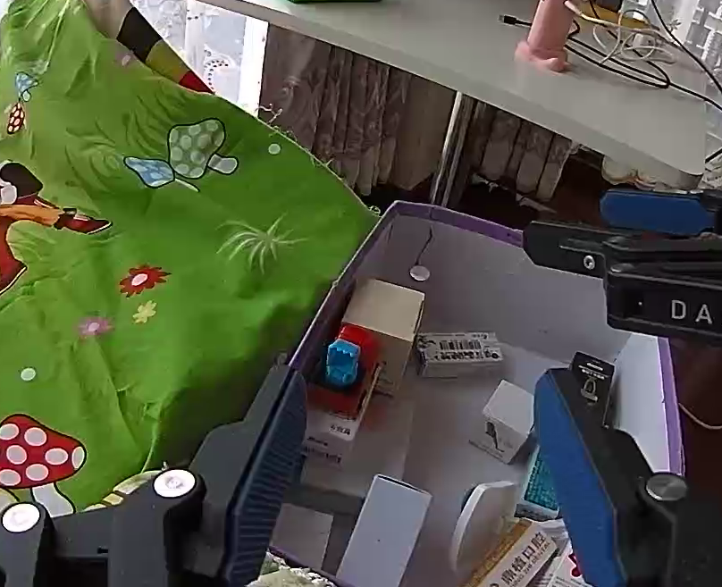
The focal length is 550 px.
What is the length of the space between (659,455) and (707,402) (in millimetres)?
1034

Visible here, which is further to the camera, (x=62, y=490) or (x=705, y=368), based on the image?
(x=705, y=368)

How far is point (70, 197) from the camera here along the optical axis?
411mm

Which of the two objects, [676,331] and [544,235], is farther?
[544,235]

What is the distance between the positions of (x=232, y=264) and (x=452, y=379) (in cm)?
21.2

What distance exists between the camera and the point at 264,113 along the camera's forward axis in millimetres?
1052

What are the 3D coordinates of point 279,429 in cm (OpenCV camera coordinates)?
(-1.6, 2.6, 10.2)

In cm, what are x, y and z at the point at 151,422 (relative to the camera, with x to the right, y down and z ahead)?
(-11.2, 7.0, 27.6)

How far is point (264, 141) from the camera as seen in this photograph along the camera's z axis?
44.3cm

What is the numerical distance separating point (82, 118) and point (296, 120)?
716mm

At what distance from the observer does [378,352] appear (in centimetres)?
36.1

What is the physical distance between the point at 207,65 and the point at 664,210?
0.959 meters

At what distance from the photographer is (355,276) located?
0.397 m

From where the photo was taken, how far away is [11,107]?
1.428ft

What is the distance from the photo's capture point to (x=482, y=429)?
43.3 cm

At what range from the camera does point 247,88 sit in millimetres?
1055

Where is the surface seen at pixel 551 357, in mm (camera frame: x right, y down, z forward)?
(178, 63, 498)

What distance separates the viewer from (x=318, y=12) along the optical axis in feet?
1.829

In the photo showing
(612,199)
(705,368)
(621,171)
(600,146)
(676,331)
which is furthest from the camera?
(621,171)

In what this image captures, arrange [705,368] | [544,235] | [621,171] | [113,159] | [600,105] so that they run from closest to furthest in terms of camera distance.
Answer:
1. [544,235]
2. [113,159]
3. [600,105]
4. [705,368]
5. [621,171]

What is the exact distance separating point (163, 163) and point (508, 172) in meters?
1.310

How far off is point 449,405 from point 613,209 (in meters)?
0.250

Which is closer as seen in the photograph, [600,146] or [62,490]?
[62,490]
